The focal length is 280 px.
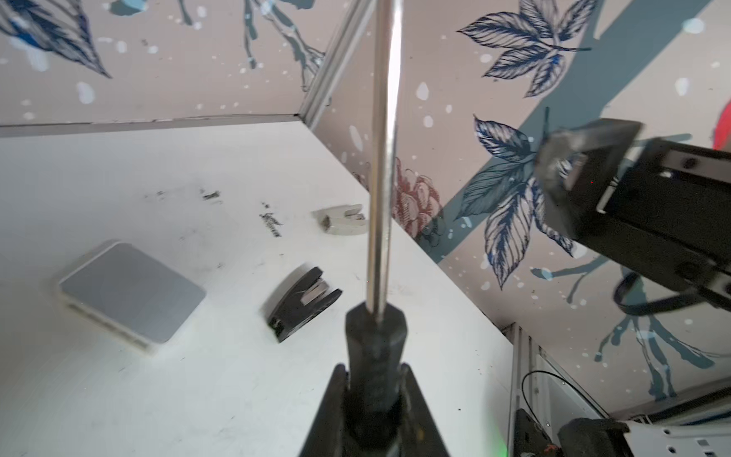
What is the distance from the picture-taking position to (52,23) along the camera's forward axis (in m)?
0.317

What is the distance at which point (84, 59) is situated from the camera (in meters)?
0.357

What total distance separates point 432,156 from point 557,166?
0.538m

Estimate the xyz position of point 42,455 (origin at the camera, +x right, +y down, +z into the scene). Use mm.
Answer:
(-226, 149, 208)

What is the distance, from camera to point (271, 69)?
586 millimetres

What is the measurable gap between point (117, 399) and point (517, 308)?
708 millimetres

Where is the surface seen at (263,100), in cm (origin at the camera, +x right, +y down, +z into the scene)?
(-23.1, -27.2, 63.1)

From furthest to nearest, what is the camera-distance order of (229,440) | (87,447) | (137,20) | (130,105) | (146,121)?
(146,121), (130,105), (137,20), (229,440), (87,447)

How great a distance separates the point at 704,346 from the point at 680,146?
643 millimetres

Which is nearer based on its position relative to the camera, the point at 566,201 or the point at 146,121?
the point at 566,201

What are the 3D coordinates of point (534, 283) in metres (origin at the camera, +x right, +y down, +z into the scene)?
(0.380, 0.113, 0.628)

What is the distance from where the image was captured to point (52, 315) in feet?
0.825

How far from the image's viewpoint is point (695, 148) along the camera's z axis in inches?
5.52

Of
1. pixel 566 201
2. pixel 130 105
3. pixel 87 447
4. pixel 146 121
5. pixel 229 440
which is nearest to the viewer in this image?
pixel 566 201

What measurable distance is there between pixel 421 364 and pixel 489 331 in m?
0.232

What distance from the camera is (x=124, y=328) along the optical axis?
0.840 feet

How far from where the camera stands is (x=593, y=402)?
0.649 meters

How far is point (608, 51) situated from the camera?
43.8cm

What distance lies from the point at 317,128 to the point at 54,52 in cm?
51.2

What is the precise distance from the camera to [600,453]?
1.098 ft

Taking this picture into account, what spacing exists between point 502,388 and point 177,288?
0.535m

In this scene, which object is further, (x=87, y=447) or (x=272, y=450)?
(x=272, y=450)

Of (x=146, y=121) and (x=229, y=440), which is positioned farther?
(x=146, y=121)
